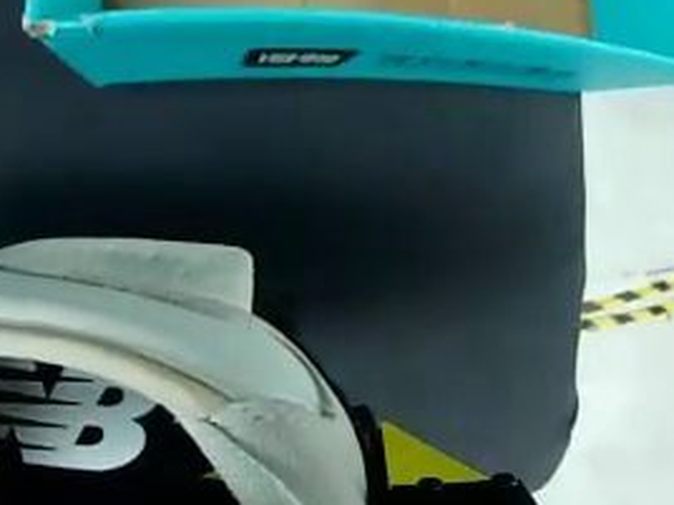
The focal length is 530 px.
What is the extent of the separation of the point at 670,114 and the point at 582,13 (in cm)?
136.7

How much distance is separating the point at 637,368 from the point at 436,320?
1.521 meters

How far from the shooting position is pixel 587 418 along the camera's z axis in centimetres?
153.5

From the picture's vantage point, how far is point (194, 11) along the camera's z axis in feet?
0.597

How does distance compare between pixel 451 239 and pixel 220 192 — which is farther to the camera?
pixel 451 239

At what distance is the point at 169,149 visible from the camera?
336 mm

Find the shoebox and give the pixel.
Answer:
(370, 56)

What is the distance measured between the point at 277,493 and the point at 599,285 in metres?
1.591

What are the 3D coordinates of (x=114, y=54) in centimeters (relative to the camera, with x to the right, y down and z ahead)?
(-10.6, -9.3, 22.4)

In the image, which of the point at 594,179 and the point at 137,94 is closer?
the point at 137,94

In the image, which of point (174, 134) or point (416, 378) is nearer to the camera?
point (174, 134)

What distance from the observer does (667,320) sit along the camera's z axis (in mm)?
1571

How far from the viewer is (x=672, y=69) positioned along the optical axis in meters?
0.262

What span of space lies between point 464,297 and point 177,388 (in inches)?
14.41

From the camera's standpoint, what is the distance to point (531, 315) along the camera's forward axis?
44.1cm

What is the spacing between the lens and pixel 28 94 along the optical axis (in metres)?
0.301

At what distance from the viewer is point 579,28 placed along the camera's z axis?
0.394 meters

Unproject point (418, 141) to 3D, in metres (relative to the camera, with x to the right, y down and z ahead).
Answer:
(0.060, -0.081, 0.383)
